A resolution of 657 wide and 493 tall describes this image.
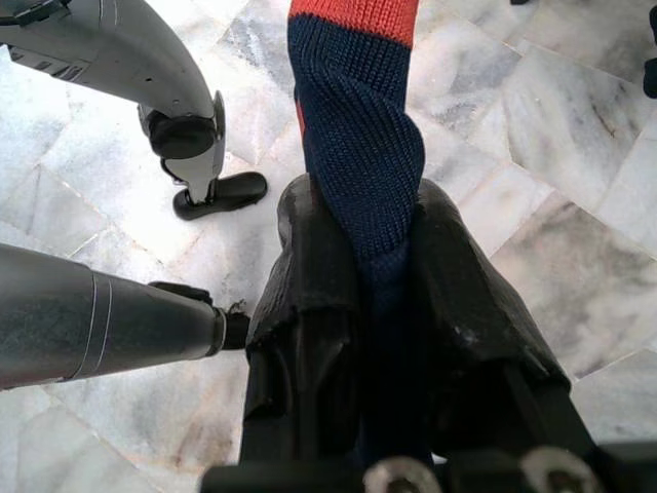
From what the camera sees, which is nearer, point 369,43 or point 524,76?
point 369,43

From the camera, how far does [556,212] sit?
0.858 metres

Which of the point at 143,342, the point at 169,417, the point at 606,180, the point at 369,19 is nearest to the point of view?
the point at 369,19

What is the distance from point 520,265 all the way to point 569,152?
0.274 m

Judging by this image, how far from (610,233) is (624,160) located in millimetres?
168

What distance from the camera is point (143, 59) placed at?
13.51 inches

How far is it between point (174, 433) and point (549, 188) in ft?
2.889

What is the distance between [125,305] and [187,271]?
1.575 ft

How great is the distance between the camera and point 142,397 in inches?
29.98

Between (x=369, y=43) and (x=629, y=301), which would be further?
(x=629, y=301)

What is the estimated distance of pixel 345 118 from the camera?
0.064m

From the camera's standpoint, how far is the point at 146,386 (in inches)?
30.11

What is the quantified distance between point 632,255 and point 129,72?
0.946 m

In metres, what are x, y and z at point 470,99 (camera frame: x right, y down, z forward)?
(0.305, -0.304, 0.898)

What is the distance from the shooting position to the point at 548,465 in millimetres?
61

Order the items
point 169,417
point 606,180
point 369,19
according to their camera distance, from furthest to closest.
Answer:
1. point 606,180
2. point 169,417
3. point 369,19

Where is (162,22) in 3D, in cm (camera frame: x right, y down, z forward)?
(-14.6, -19.0, 36.3)

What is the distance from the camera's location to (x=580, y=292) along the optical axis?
0.828 m

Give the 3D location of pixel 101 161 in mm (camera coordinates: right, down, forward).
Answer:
(-456, -156, 830)

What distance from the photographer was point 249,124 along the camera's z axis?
853 millimetres

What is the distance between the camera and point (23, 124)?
33.02 inches

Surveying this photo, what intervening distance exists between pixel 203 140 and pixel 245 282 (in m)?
0.381

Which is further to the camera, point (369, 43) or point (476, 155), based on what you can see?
point (476, 155)
